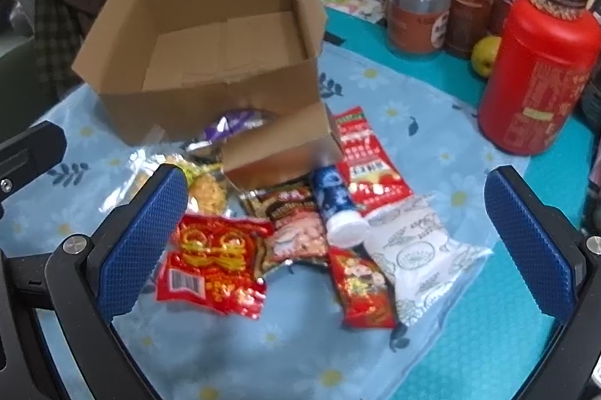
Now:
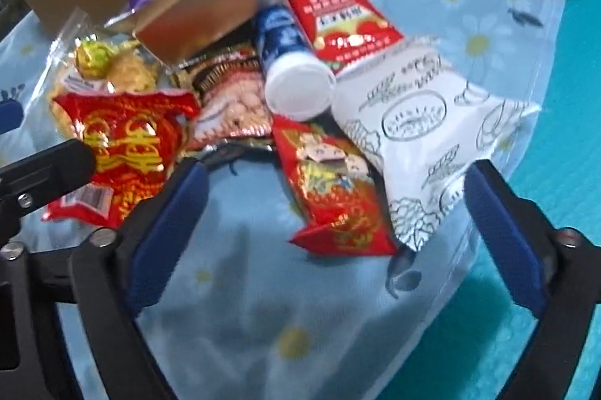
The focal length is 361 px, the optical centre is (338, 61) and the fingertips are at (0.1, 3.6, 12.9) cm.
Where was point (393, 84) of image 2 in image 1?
[404, 234]
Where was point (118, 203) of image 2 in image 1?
[211, 288]
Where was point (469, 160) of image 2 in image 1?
[443, 280]
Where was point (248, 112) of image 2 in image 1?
[311, 240]
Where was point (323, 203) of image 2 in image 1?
[361, 300]
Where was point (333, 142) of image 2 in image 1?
[364, 263]
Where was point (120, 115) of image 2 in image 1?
[214, 230]
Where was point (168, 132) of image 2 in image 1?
[250, 245]
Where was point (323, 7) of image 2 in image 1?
[355, 159]
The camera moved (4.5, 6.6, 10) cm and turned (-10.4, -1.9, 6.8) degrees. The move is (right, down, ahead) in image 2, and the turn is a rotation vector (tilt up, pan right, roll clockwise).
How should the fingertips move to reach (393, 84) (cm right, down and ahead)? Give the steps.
Same point in image 1: (404, 234)
Lens distortion: too large to triangulate
Depth by eye ≈ 15.8 cm
Right of the camera = (x - centre x) · depth / focal length = (393 - 338) · 15.8 / 361 = 2.4 cm
Down from the camera = (y - centre y) · depth / focal length = (84 - 61) · 15.8 / 361 = 1.0 cm
From the fingertips = (right, down, depth) - fingertips = (2.4, 1.0, 15.8) - (0.1, 3.6, 12.9) = (2.3, -2.6, 2.9) cm
Between the fingers? no
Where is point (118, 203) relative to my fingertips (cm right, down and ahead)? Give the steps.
Same point in image 1: (211, 288)
Lens distortion: too large to triangulate
Depth by eye ≈ 15.3 cm
Right of the camera ≈ -11.5 cm
Down from the camera ≈ 7.4 cm
From the fingertips = (right, down, depth) - fingertips = (-11.5, 7.4, 15.3) - (0.1, 3.6, 12.9) = (-11.6, 3.8, 2.4) cm
Between the fingers? no
